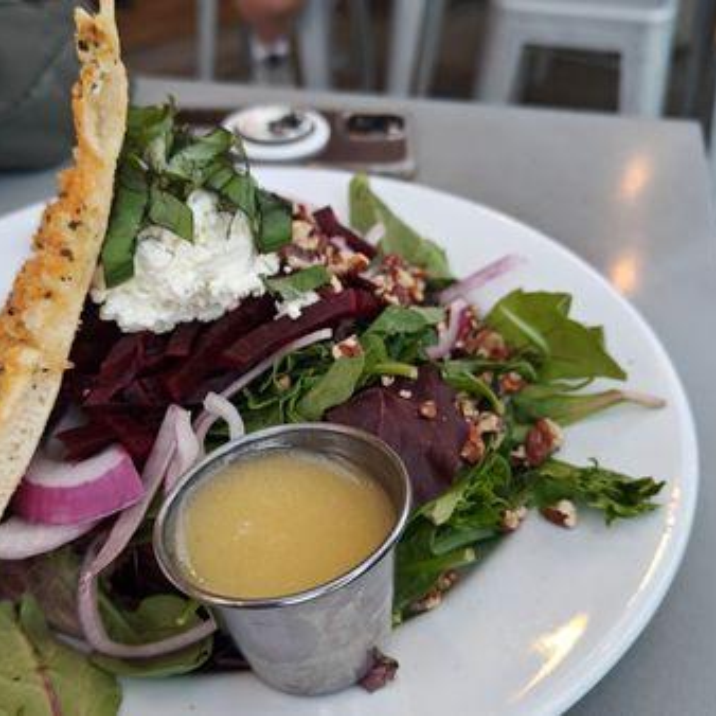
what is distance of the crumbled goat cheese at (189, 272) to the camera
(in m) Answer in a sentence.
Looking through the camera, the crumbled goat cheese at (189, 272) is about 0.381 m away.

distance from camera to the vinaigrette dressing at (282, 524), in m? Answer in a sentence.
The vinaigrette dressing at (282, 524) has a depth from the camera of 0.347 m.

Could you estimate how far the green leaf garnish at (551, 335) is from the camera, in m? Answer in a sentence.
From the lens, the green leaf garnish at (551, 335) is about 0.418 m away.

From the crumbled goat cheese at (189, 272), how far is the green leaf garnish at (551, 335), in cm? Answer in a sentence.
A straight line from the crumbled goat cheese at (189, 272) to the green leaf garnish at (551, 335) would be 11.7 cm long.

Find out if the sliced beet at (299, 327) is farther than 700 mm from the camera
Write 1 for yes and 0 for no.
0

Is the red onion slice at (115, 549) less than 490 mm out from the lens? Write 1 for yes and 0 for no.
1

